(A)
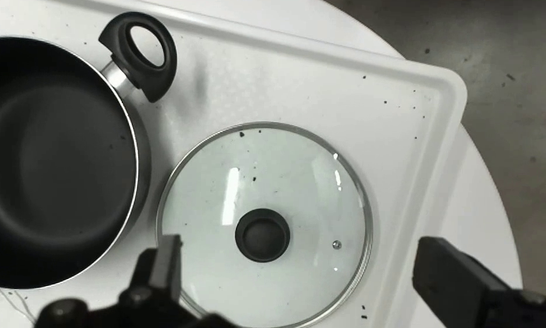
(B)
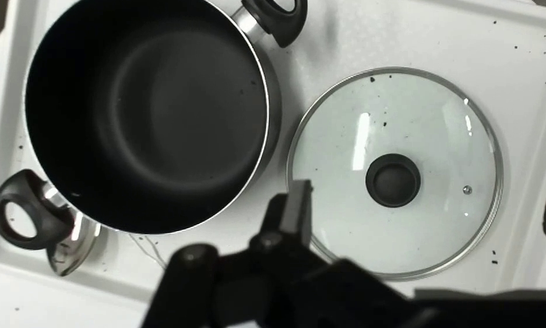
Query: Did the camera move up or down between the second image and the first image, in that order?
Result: Up
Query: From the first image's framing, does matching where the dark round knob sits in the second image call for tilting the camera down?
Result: Yes
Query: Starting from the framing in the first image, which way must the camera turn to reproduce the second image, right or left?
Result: Left
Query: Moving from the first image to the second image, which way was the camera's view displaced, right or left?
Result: Left
